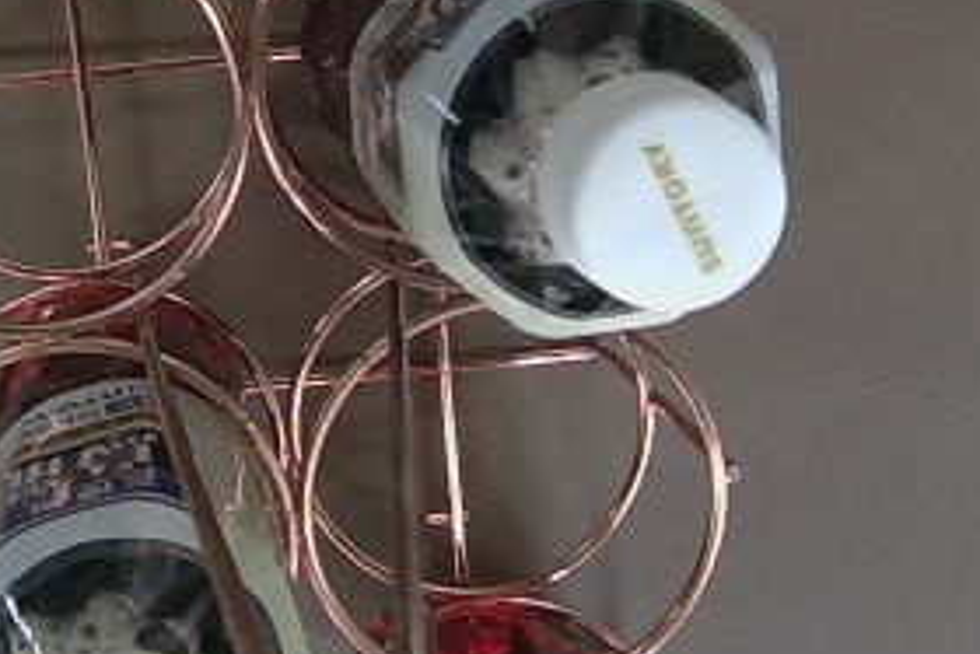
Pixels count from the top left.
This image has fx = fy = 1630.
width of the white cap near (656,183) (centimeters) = 3.7
